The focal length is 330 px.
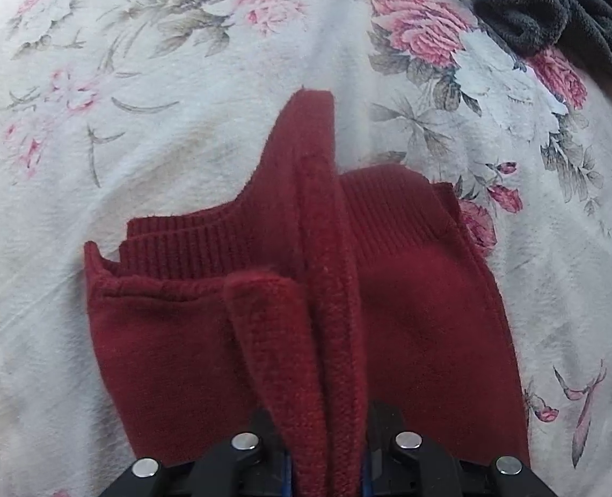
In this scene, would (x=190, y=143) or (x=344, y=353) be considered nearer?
(x=344, y=353)

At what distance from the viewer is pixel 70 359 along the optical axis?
19.6 cm

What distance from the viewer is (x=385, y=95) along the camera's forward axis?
262mm

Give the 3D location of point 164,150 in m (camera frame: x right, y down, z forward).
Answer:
(-0.114, -0.082, 0.242)

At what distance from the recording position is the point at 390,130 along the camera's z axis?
25.5 centimetres

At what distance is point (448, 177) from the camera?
249mm

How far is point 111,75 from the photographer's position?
25.7cm

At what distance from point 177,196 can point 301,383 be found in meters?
0.194

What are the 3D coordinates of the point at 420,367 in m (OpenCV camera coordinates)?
(0.078, 0.080, 0.204)

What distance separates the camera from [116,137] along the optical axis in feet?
0.798

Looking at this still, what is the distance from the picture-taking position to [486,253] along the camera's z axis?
0.237m

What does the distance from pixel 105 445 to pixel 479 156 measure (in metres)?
0.387

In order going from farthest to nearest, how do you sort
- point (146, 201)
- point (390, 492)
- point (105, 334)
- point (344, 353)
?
1. point (146, 201)
2. point (105, 334)
3. point (344, 353)
4. point (390, 492)

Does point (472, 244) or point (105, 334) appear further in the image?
point (472, 244)

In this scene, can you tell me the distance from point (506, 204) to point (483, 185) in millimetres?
27

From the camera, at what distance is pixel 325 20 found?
27.9cm

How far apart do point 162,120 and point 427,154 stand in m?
0.224

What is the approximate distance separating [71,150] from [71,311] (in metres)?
0.147

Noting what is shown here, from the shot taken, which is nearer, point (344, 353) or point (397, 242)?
point (344, 353)

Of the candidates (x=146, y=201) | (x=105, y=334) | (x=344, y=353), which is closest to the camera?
(x=344, y=353)

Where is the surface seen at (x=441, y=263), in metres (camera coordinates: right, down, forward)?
(0.099, 0.009, 0.228)

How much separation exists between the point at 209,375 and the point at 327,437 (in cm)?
13.1

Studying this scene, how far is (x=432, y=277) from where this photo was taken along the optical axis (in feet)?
0.732
